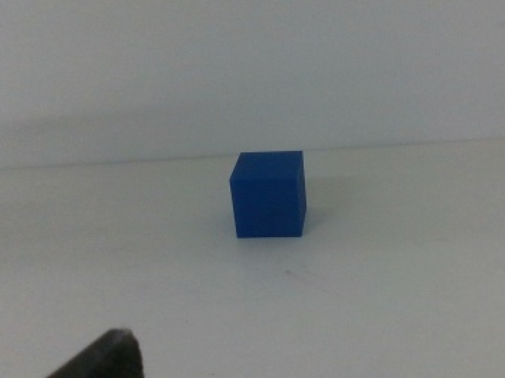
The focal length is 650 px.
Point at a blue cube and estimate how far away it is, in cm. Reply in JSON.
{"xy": [266, 178], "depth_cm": 46.6}
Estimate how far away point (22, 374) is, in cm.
37.3
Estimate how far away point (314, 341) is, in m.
0.38
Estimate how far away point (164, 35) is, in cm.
60.8
